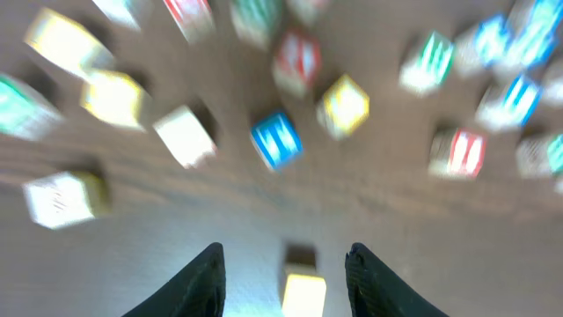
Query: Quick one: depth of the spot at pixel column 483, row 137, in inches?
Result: 11.2 inches
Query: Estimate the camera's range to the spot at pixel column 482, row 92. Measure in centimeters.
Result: 28.7 centimeters
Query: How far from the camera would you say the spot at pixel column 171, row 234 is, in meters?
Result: 0.237 meters
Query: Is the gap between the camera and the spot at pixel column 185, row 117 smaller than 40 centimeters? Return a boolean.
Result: true
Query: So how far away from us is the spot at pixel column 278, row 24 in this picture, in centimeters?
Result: 26.2 centimeters
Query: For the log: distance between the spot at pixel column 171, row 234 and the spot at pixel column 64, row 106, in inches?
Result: 5.4 inches
